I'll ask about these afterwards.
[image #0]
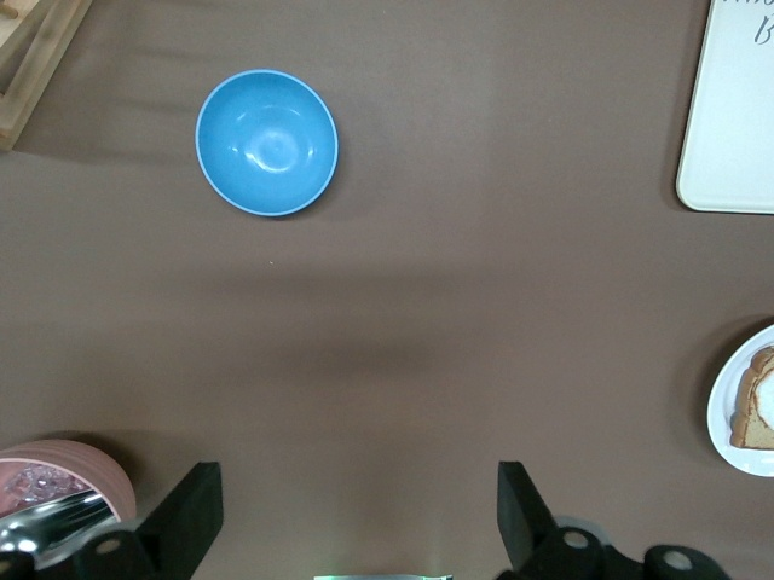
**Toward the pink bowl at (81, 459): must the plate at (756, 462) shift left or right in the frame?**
left

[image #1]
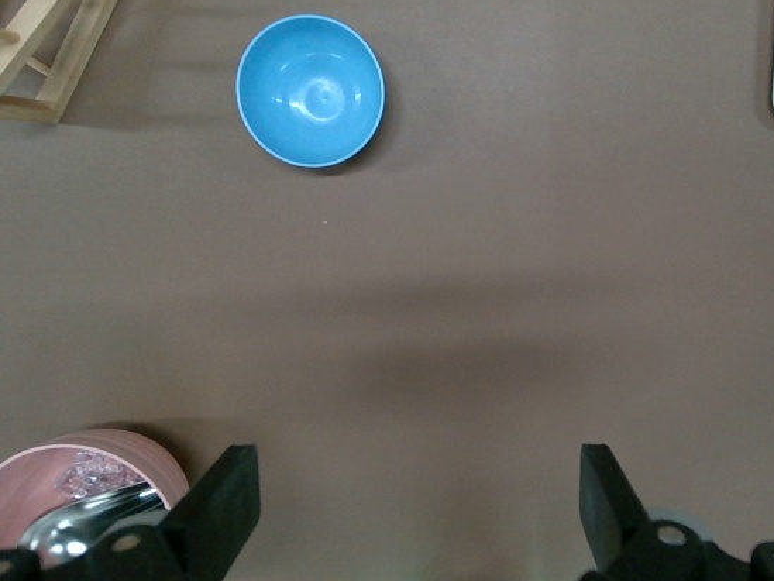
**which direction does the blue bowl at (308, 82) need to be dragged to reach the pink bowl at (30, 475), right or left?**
left

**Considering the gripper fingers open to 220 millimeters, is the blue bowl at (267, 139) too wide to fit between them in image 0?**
no

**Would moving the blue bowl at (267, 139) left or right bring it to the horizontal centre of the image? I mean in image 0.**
right

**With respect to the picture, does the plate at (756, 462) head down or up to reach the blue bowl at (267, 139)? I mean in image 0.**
up

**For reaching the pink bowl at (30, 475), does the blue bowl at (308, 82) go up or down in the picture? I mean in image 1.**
down

